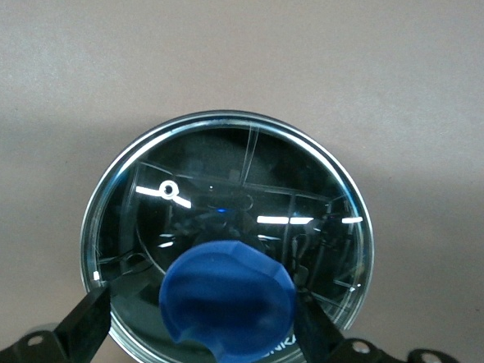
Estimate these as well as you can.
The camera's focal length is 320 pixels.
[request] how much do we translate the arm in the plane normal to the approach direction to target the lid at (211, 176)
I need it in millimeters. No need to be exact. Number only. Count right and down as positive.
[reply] +2, -66
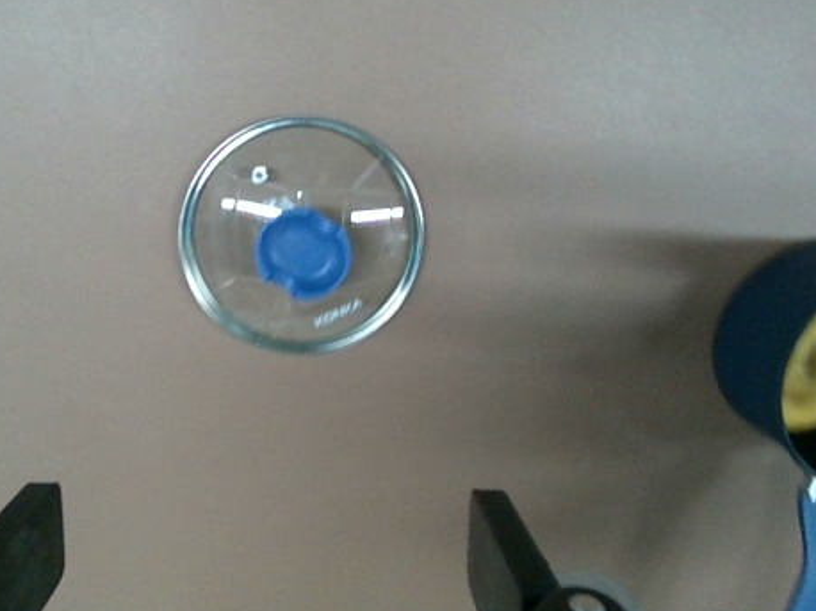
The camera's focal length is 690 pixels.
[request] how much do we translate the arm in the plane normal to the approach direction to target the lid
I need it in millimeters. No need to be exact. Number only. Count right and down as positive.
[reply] +5, -70
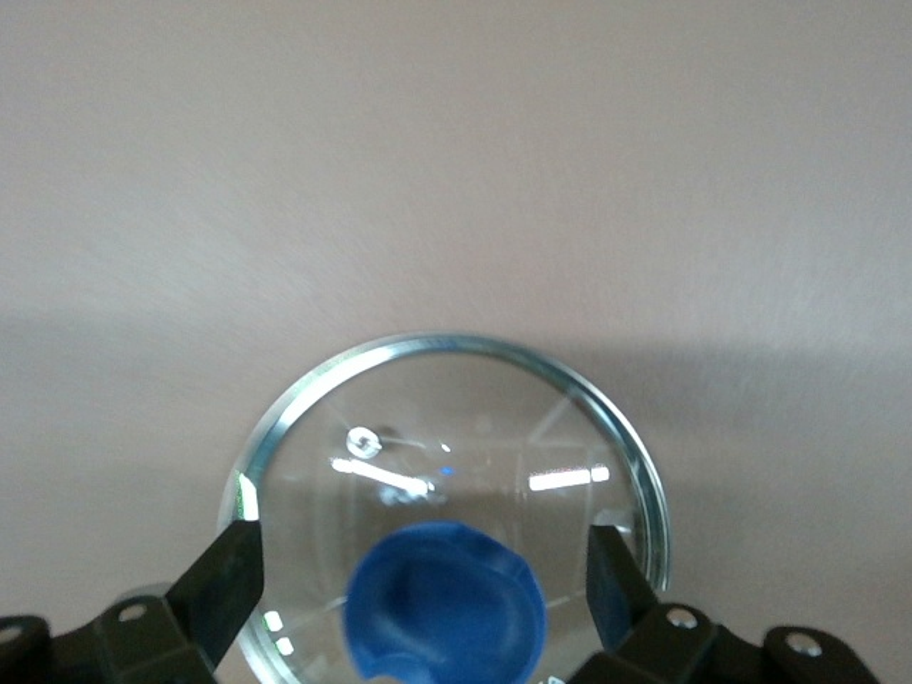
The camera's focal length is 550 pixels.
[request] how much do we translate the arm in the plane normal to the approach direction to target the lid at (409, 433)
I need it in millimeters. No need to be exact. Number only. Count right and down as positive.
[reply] -10, -24
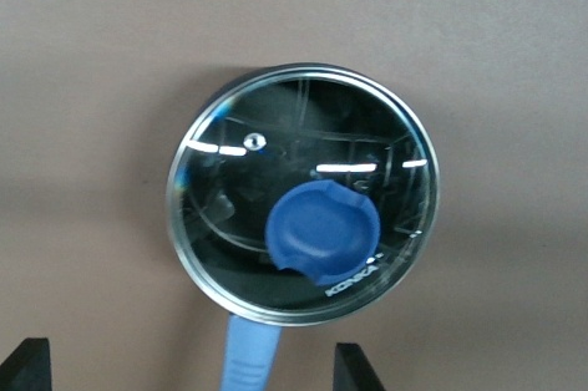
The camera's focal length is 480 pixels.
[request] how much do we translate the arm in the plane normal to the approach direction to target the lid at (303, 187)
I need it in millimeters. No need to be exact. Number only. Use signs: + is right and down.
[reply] +52, -54
